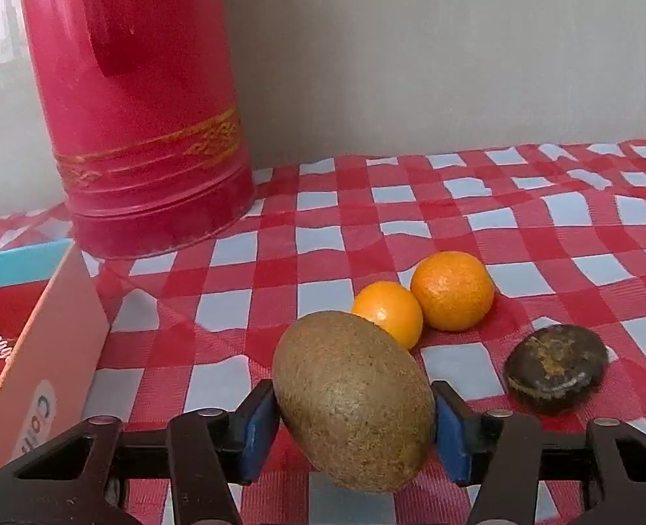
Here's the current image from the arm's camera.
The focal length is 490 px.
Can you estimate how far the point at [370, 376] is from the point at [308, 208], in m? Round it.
Best guess: 0.24 metres.

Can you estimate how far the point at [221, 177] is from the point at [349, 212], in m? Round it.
Best guess: 0.09 metres.

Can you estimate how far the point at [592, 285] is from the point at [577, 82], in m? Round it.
Best guess: 0.28 metres.

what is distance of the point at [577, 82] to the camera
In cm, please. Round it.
That's 41 centimetres.

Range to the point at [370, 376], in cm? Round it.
That's 12 centimetres.

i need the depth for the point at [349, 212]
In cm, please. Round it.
Depth: 34 centimetres.

